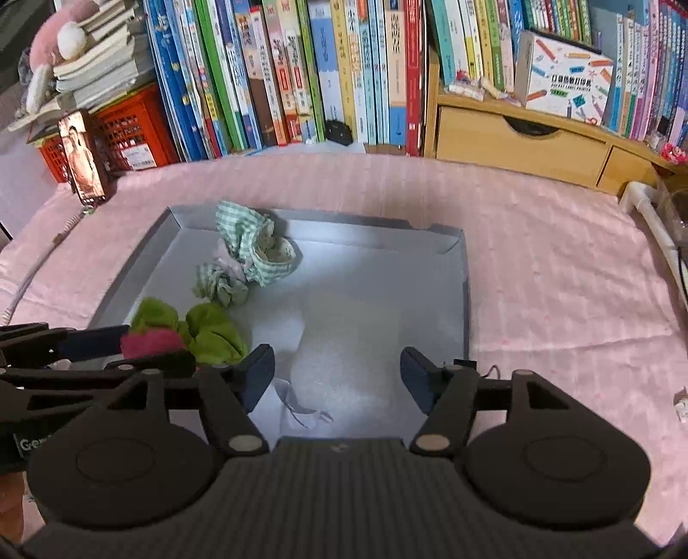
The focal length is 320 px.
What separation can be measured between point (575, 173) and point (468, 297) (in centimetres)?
28.2

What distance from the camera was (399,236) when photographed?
0.869 feet

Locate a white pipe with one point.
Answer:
(657, 228)

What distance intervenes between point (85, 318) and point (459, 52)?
0.528 m

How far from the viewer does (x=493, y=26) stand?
10.55 inches

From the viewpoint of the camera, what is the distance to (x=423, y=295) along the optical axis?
0.245 metres

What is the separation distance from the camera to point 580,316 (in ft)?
0.716

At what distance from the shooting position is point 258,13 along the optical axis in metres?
0.278

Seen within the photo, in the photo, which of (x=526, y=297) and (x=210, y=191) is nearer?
(x=526, y=297)

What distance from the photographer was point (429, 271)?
25.8 cm

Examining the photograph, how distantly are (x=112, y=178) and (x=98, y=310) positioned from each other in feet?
1.027

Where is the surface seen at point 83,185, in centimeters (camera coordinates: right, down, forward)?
(-41.7, -14.2, 38.1)

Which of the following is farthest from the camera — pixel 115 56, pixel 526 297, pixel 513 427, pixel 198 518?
pixel 115 56

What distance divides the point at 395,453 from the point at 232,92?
1.469 feet

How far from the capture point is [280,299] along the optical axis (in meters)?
0.254

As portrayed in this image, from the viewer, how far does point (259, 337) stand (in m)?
0.234

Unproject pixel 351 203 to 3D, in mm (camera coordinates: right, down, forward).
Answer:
(12, -72, 326)

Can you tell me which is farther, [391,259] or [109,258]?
[109,258]
